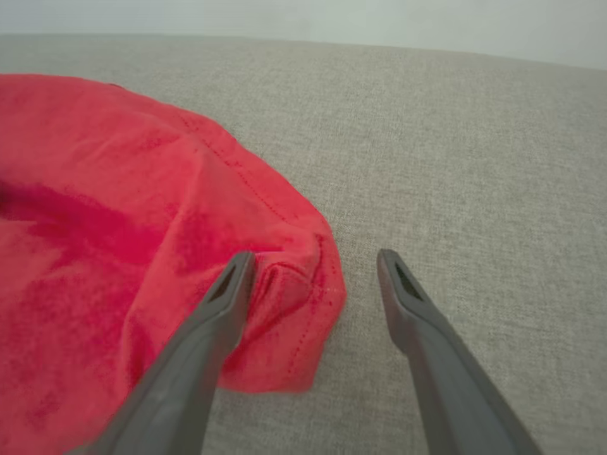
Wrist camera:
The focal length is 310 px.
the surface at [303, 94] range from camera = 202 mm
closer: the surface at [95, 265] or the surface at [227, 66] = the surface at [95, 265]
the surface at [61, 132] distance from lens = 139 mm
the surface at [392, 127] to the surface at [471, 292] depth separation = 61 mm
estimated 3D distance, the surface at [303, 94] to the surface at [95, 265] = 152 mm
